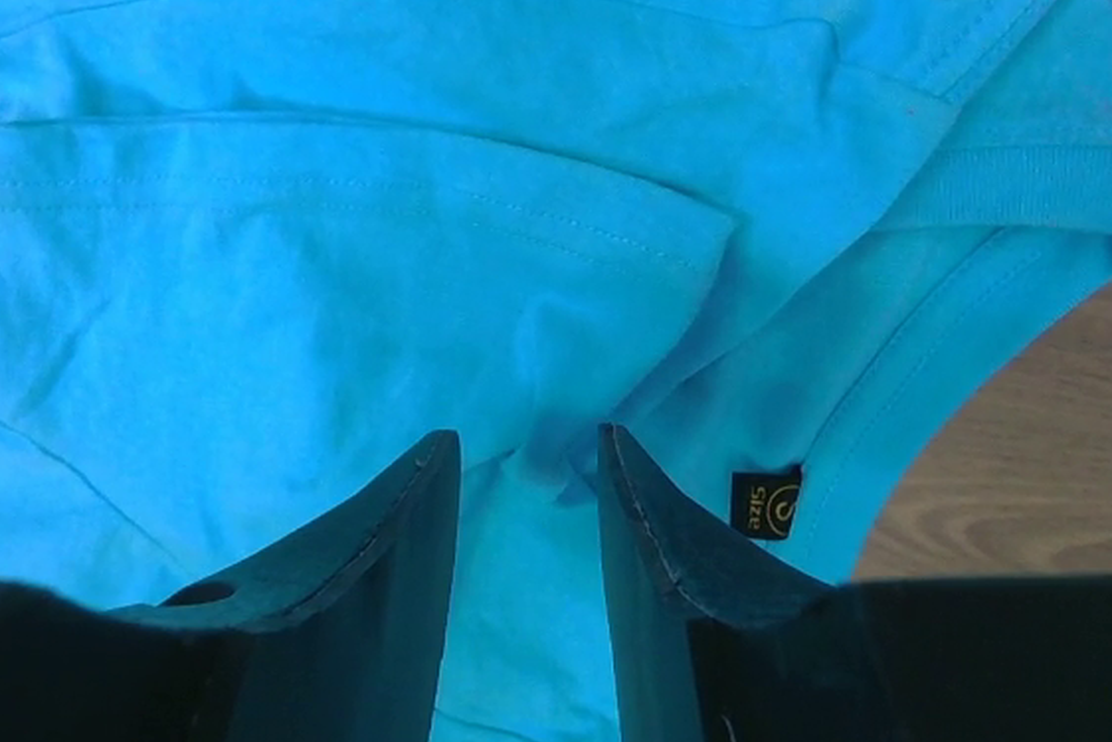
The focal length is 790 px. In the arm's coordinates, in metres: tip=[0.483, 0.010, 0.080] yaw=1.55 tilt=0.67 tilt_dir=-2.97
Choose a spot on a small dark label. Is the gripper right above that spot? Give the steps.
Small dark label: pixel (762, 497)
Spot straight below the gripper: (554, 394)
Offset right in the picture ≈ 0.050 m
Offset up in the picture ≈ -0.026 m
Picture right, in the arm's axes = (cos(yaw), sin(yaw)) = (cos(1.55), sin(1.55)) = (0.021, 1.000)
Picture up, in the arm's axes = (-sin(yaw), cos(yaw)) = (-1.000, 0.021)
Move = offset right × picture right + offset up × picture up = 0.050 × (0.021, 1.000) + (-0.026) × (-1.000, 0.021) = (0.027, 0.049) m
New position = tip + move = (0.483, 0.010) + (0.027, 0.049) = (0.510, 0.059) m
Distance to move = √(0.027² + 0.049²) = 0.056 m
Lined up (within 0.02 m)? 0.056 ≥ 0.02, so no
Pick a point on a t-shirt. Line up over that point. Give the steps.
T-shirt: pixel (319, 165)
Spot straight below the gripper: (554, 394)
Offset right in the picture ≈ -0.053 m
Offset up in the picture ≈ 0.053 m
Picture right, in the arm's axes = (cos(yaw), sin(yaw)) = (cos(1.55), sin(1.55)) = (0.021, 1.000)
Picture up, in the arm's axes = (-sin(yaw), cos(yaw)) = (-1.000, 0.021)
Move = offset right × picture right + offset up × picture up = -0.053 × (0.021, 1.000) + 0.053 × (-1.000, 0.021) = (-0.054, -0.052) m
New position = tip + move = (0.483, 0.010) + (-0.054, -0.052) = (0.429, -0.042) m
Distance to move = √((-0.054)² + (-0.052)²) = 0.075 m
Already lined up (within 0.02 m)? 0.075 ≥ 0.02, so no
